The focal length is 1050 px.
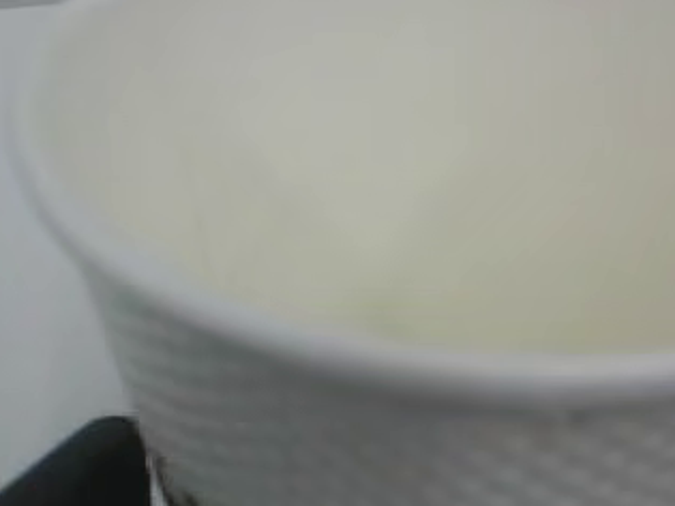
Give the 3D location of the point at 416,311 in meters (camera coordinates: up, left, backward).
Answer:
(-0.009, -0.012, -0.159)

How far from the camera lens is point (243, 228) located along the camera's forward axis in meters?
0.136

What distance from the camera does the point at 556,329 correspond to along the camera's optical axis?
149mm

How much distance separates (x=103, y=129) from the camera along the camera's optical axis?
11.1 centimetres

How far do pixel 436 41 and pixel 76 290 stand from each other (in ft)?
0.423

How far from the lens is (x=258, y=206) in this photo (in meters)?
0.138

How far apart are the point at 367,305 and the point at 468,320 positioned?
0.050 feet

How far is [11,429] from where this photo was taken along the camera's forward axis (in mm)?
211

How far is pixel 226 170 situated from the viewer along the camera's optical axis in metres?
0.131

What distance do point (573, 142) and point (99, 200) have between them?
62 millimetres

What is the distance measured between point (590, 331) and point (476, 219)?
0.022 m

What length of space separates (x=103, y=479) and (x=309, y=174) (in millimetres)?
53

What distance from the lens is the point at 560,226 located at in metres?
0.143

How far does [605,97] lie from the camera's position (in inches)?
5.12

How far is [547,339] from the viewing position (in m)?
0.151

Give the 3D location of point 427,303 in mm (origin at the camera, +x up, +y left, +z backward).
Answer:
(-8, -13, -158)

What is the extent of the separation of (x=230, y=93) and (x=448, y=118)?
0.102ft

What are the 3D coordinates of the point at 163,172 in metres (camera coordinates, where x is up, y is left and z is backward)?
(0.009, 0.019, -0.122)
